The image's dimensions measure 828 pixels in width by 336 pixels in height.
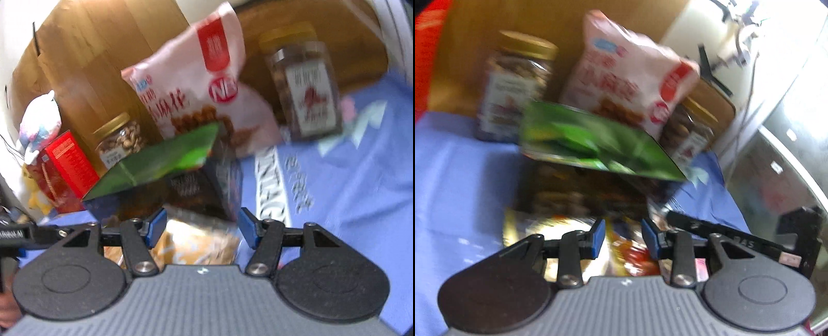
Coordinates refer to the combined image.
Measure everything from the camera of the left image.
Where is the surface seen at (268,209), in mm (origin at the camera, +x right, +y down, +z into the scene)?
(70, 45, 193)

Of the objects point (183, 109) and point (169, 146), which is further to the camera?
point (183, 109)

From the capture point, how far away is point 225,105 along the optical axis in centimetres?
26.3

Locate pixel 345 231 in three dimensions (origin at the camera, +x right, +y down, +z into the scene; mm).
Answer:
(107, 49, 109)

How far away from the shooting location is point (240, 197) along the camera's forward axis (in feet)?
0.748

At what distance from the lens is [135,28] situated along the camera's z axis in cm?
28.5

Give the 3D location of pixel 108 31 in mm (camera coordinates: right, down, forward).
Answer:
(-194, -278, 289)

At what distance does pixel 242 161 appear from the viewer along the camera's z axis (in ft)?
0.973

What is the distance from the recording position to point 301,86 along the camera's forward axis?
0.210 metres

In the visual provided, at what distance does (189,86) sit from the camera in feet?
0.885

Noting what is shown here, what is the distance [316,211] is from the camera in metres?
0.153

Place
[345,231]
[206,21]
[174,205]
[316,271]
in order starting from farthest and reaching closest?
[206,21] → [174,205] → [345,231] → [316,271]

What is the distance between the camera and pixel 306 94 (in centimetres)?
21.3

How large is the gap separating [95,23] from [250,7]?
1.032ft

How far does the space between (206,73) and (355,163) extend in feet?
0.753

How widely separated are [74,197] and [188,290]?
485 millimetres

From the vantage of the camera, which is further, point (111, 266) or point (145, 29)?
point (145, 29)

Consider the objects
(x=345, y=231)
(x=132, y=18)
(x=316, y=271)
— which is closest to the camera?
(x=316, y=271)

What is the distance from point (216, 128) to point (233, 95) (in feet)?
0.198

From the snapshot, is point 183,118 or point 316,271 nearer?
point 316,271

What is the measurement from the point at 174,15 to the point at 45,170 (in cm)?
46.3

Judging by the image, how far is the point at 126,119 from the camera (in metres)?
0.349

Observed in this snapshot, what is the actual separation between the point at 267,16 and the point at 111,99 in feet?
1.193
